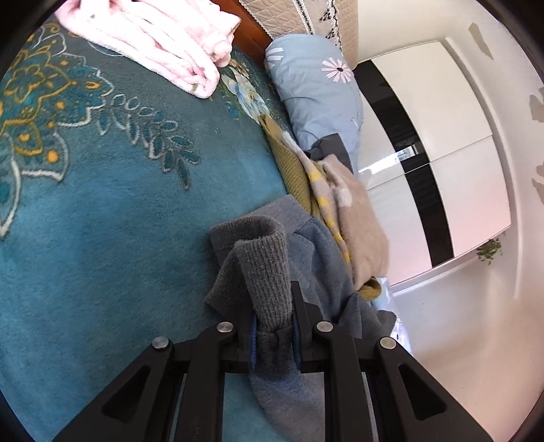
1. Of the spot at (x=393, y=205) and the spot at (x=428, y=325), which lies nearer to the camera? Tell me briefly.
Looks like the spot at (x=393, y=205).
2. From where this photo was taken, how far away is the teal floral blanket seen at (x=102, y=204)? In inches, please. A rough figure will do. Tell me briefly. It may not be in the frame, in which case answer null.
About 3 in from the camera.
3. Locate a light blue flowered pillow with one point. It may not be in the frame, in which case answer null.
(x=316, y=88)
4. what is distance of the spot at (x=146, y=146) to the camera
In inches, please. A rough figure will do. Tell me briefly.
Its depth is about 5 in.
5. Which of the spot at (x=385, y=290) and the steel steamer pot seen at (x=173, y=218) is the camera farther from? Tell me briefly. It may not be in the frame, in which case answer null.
null
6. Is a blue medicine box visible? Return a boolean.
false
